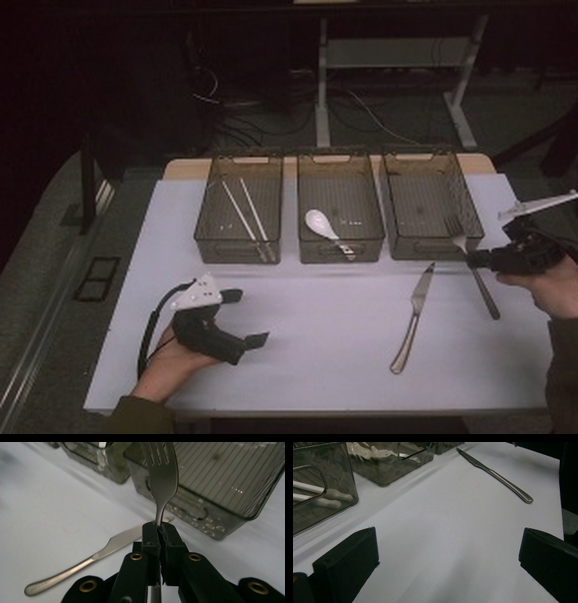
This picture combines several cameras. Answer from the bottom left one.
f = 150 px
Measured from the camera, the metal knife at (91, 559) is 20.7 cm away.
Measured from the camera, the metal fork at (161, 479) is 9.6 cm away.
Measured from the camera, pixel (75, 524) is 23.4 cm away.
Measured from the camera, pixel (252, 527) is 18.9 cm away.
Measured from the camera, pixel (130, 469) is 18.5 cm away.
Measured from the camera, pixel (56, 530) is 23.6 cm away.
